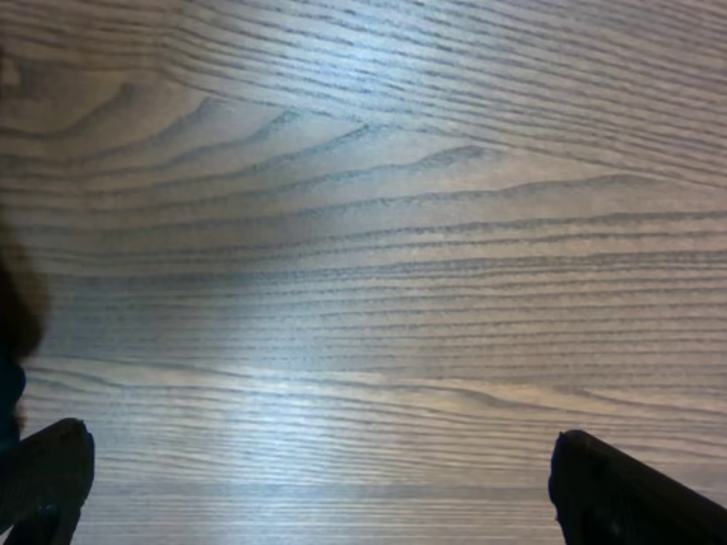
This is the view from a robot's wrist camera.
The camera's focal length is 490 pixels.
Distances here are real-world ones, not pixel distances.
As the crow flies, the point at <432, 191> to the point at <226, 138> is 9 centimeters.
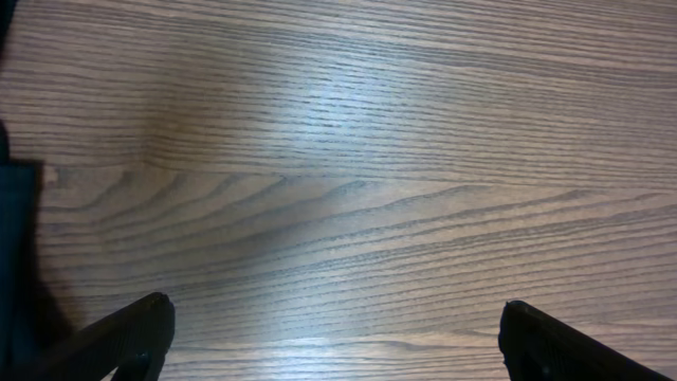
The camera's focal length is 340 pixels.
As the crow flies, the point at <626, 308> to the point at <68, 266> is 44 centimeters.
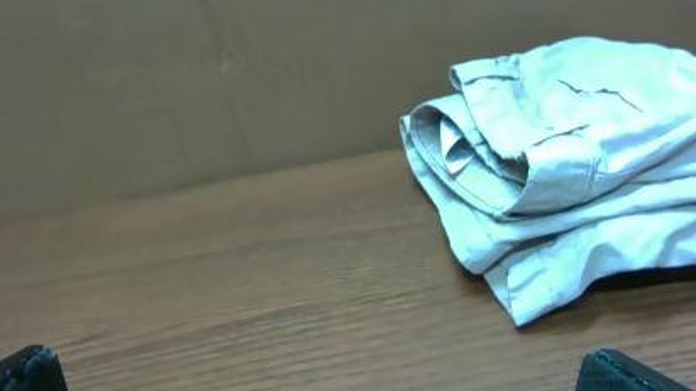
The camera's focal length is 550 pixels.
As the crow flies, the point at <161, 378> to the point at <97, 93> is 35 centimeters.
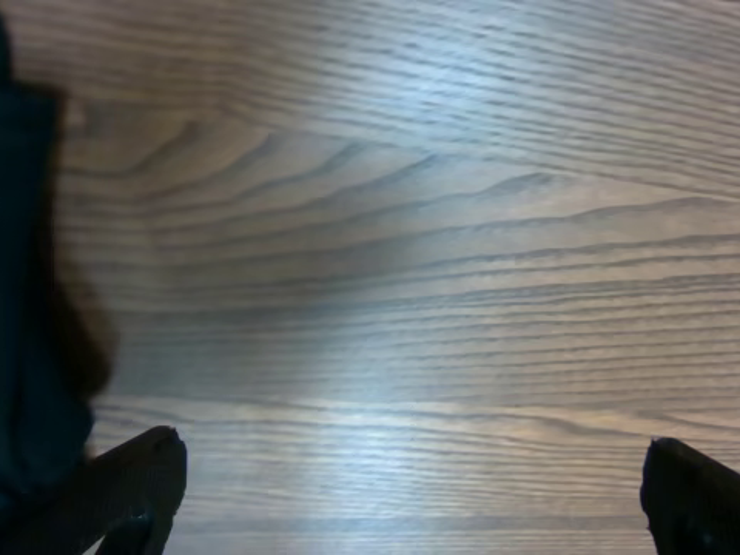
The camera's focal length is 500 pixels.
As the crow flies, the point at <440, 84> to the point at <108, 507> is 18 centimeters.
